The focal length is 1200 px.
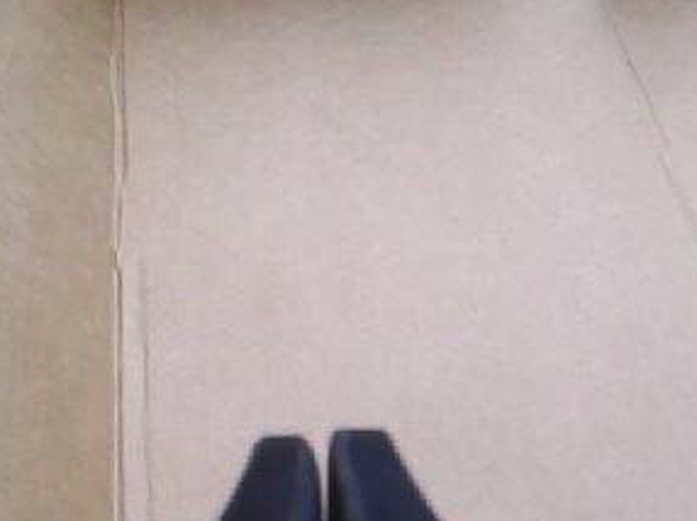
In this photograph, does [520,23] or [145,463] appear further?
[520,23]

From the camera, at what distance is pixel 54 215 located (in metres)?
0.325

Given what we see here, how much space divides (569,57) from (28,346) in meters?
0.227

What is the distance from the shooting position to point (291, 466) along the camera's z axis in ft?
0.355

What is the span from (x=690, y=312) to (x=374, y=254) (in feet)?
0.305

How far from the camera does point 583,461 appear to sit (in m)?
0.319

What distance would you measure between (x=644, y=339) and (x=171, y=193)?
0.145m

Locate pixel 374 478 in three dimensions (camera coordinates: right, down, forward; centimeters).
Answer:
(0.2, 1.9, 10.5)

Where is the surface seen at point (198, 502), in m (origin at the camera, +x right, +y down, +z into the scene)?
(-0.037, 0.060, 0.299)

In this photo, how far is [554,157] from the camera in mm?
392

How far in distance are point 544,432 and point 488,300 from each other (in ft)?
0.146

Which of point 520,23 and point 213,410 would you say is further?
point 520,23

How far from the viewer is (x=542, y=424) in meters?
0.325

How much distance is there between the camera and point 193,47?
409 millimetres

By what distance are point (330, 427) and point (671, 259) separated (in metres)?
0.122

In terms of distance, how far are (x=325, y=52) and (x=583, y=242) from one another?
4.47 inches

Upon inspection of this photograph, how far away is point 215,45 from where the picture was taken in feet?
1.350

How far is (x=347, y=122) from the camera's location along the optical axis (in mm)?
392

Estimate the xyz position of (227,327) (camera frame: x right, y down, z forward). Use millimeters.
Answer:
(-33, 19, 334)

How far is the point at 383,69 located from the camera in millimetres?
412
